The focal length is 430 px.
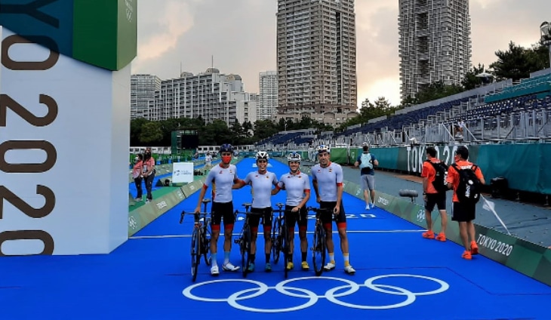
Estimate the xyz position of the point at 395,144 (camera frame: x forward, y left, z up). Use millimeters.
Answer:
(31609, -8821, 1141)

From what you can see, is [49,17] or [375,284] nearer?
[375,284]

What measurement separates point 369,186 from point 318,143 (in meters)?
48.6

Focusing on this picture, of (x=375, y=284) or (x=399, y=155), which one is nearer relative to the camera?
(x=375, y=284)

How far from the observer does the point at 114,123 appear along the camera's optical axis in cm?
880

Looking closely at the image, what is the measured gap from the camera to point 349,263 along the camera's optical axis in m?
7.57

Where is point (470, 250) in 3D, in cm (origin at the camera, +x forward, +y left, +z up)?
(786, -358, -167)

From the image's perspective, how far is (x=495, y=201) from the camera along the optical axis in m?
13.9

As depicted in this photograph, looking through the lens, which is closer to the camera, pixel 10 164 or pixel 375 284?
pixel 375 284

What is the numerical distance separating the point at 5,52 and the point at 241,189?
50.5ft

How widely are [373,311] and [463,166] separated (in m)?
3.77

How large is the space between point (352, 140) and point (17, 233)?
41.2 m

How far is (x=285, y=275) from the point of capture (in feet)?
21.9

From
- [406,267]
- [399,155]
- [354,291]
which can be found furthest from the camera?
[399,155]

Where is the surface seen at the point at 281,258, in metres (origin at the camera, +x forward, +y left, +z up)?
(8.19, -0.11, -1.88)

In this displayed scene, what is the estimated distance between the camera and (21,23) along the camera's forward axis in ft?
28.0

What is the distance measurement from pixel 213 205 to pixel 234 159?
202 ft

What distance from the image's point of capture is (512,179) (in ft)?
46.4

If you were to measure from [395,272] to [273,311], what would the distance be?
2609 mm

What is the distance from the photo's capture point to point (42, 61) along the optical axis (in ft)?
27.9

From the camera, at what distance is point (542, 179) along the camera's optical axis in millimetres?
12445

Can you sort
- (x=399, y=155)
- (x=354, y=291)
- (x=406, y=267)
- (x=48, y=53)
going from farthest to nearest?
(x=399, y=155), (x=48, y=53), (x=406, y=267), (x=354, y=291)

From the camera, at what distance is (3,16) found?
853cm
